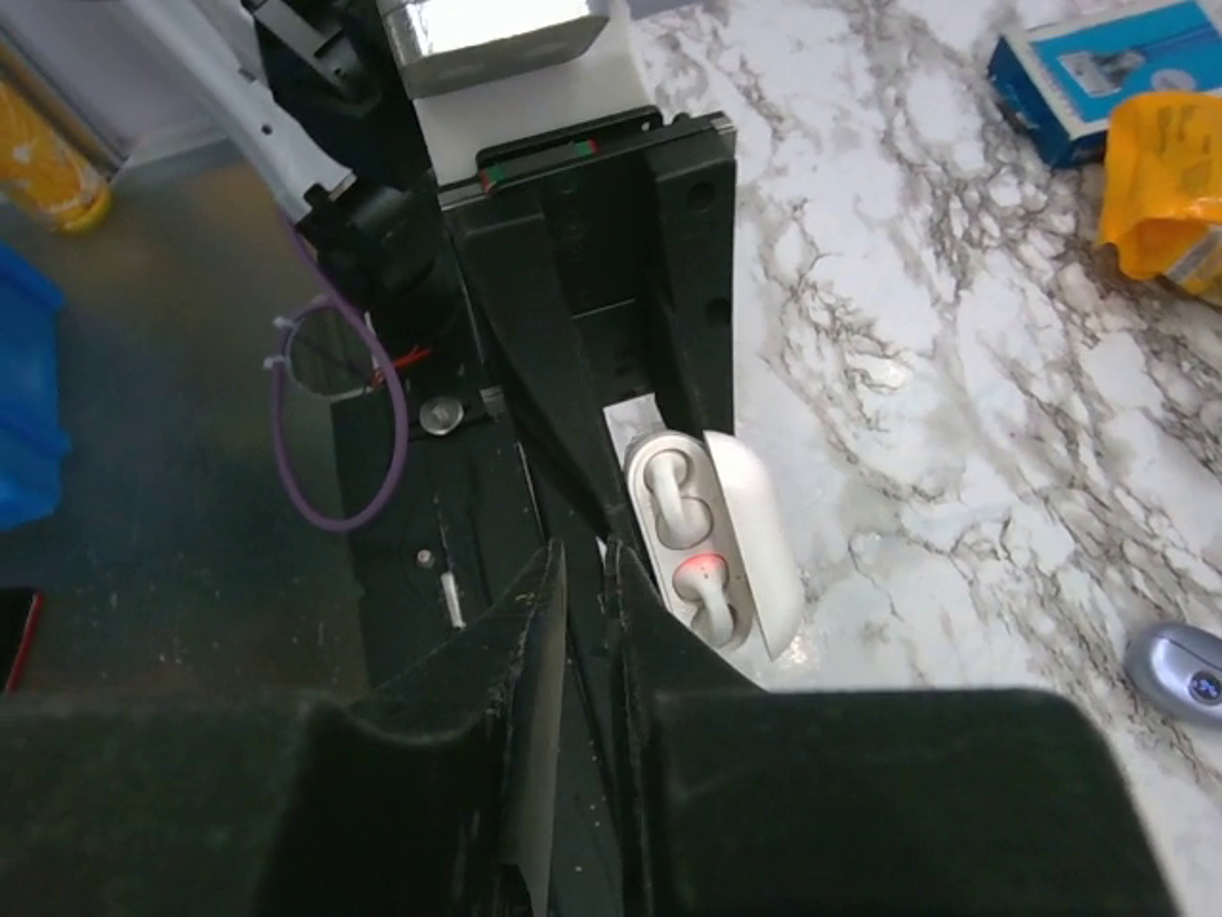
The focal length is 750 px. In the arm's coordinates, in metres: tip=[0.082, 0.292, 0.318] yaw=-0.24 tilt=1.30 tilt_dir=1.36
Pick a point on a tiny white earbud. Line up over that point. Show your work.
Tiny white earbud: pixel (701, 581)
Spot straight below the gripper: (657, 717)
Gap right in the picture: about 0.024 m
Gap up in the picture: about 0.010 m
Picture right, in the arm's axes = (cos(yaw), sin(yaw)) = (cos(-0.24), sin(-0.24)) = (0.971, -0.238)
Picture up, in the arm's axes = (-sin(yaw), cos(yaw)) = (0.238, 0.971)
Move = gap right * picture right + gap up * picture up = 0.024 * (0.971, -0.238) + 0.010 * (0.238, 0.971) = (0.026, 0.004) m
New position = tip + move = (0.082, 0.292) + (0.026, 0.004) = (0.108, 0.296) m
Length of the move = sqrt(0.026^2 + 0.004^2) = 0.026 m
Lined up before moving (within 0.02 m)? 0.026 >= 0.02, so no
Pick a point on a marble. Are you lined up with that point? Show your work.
Marble: pixel (982, 415)
Spot straight below the gripper: (657, 717)
Gap right in the picture: about 0.216 m
Gap up in the picture: about 0.181 m
Picture right, in the arm's axes = (cos(yaw), sin(yaw)) = (cos(-0.24), sin(-0.24)) = (0.971, -0.238)
Picture up, in the arm's axes = (-sin(yaw), cos(yaw)) = (0.238, 0.971)
Move = gap right * picture right + gap up * picture up = 0.216 * (0.971, -0.238) + 0.181 * (0.238, 0.971) = (0.253, 0.124) m
New position = tip + move = (0.082, 0.292) + (0.253, 0.124) = (0.335, 0.416) m
Length of the move = sqrt(0.253^2 + 0.124^2) = 0.282 m
Lined up (within 0.02 m)? 0.282 >= 0.02, so no
